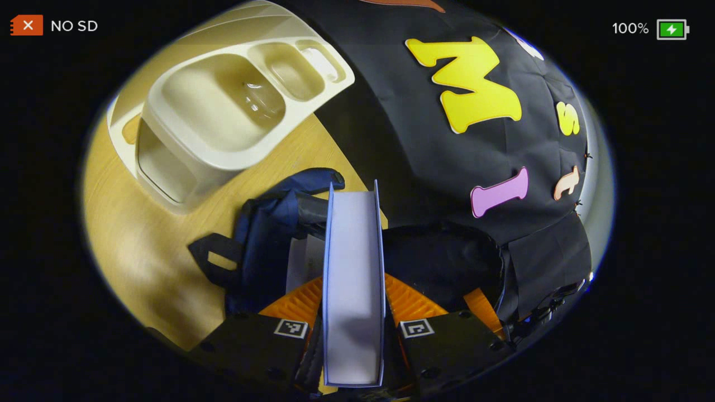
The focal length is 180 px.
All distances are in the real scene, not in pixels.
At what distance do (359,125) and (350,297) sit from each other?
43.1 centimetres

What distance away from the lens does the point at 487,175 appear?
1.539 ft

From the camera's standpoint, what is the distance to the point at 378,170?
52.6 cm

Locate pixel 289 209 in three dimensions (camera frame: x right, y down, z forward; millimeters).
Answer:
(-89, 9, 220)

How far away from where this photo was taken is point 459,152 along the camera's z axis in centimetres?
43.7

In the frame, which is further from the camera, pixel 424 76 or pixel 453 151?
pixel 453 151

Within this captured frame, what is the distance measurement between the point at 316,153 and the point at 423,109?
0.29 m

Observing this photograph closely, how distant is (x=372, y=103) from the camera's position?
1.183 feet

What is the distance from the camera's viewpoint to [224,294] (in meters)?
0.13

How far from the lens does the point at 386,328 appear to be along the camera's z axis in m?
0.08

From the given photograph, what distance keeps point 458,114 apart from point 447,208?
382mm

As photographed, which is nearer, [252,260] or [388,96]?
[252,260]

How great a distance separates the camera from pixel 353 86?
330 mm

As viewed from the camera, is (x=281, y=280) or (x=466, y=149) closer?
(x=281, y=280)

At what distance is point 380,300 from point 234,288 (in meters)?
0.16

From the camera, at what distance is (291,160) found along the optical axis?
1.005 ft

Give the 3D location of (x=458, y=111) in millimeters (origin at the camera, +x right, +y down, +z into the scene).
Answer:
(269, -275, 348)
